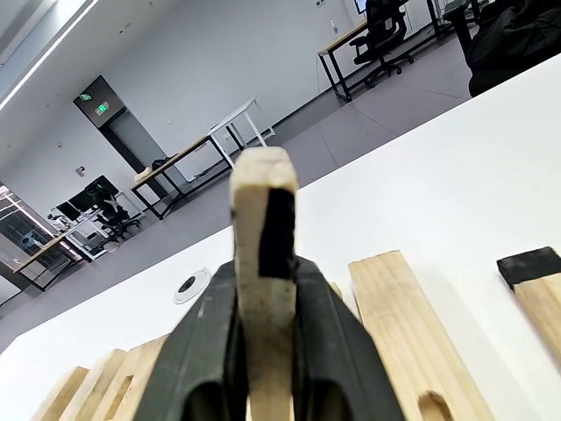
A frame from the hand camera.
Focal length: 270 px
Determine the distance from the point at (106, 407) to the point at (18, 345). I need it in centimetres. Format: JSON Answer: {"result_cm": 68.7}
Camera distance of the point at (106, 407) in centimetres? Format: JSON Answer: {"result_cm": 20.9}
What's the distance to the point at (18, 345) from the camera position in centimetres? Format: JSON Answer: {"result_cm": 64.8}
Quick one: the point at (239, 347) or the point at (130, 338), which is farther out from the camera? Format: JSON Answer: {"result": "point at (130, 338)"}
